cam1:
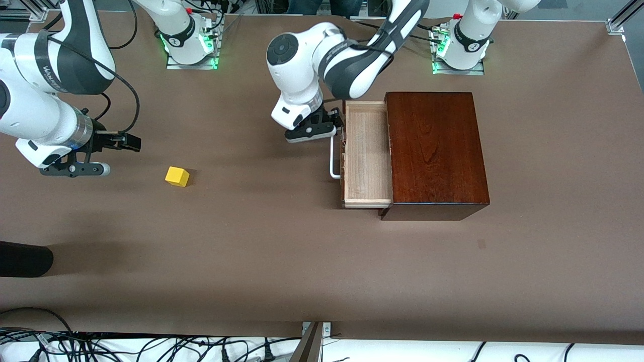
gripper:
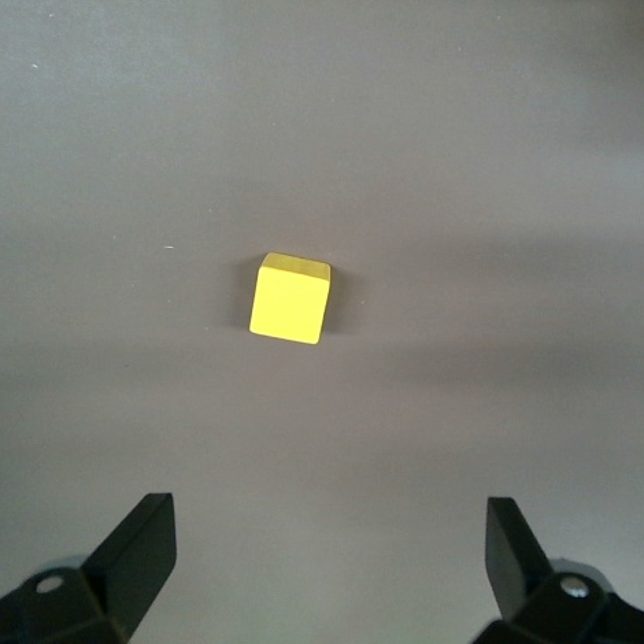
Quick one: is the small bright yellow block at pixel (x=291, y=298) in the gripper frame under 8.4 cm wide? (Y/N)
Y
